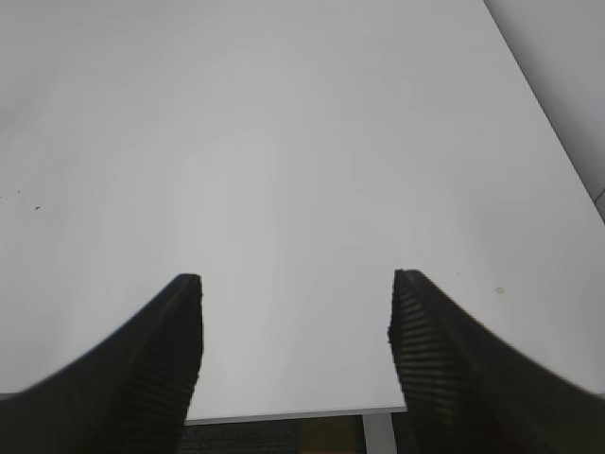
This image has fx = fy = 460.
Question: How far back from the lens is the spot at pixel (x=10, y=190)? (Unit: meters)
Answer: About 0.438 meters.

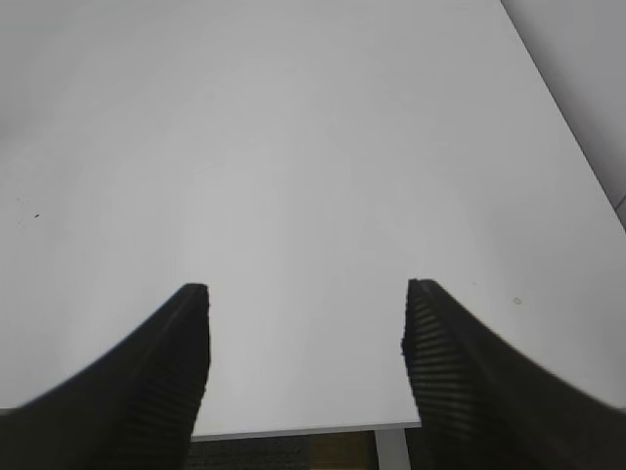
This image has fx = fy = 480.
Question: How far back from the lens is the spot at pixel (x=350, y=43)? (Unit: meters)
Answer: About 0.602 meters.

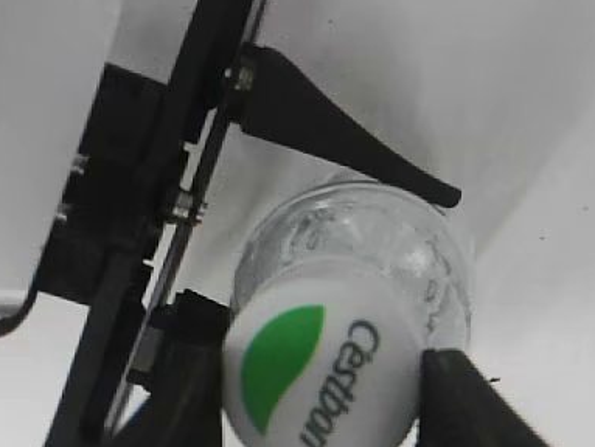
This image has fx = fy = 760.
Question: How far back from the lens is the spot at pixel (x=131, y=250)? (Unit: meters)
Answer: About 0.187 meters.

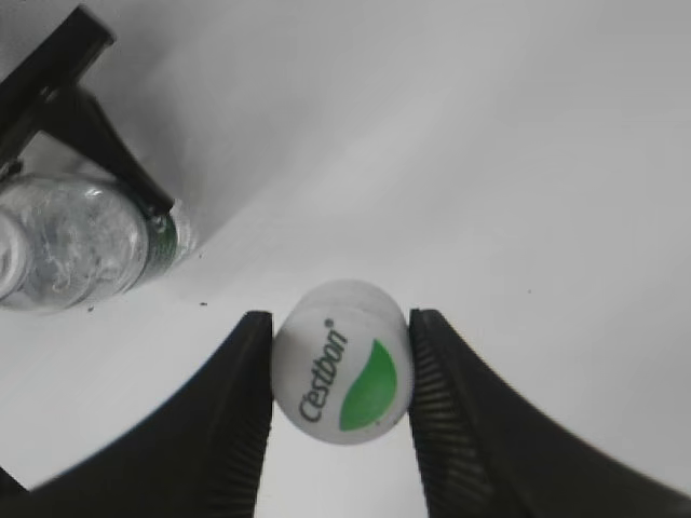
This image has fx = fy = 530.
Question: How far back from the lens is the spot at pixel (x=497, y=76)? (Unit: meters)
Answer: About 0.331 meters.

